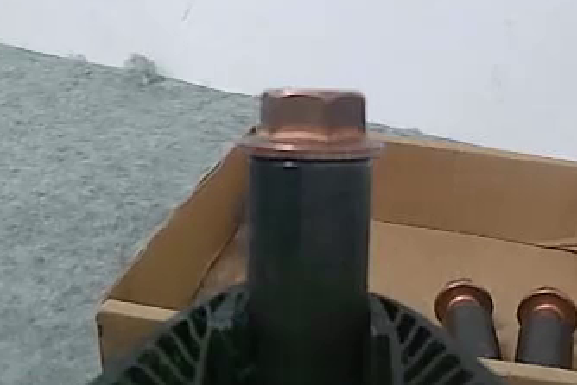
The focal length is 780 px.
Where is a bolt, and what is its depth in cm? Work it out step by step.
Location: (310, 118)
Edge pixels: (254, 325), (365, 325)
Span in pixels = 365 - 254 = 111 px
Physical span ~ 1.6 cm
Distance = focal length * physical span / span in pixels = 780 * 1.6 / 111 = 11.2 cm
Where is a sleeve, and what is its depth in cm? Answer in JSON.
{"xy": [306, 270], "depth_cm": 11.1}
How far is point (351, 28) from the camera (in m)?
0.491
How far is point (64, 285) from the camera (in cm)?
30.5
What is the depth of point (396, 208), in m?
0.369
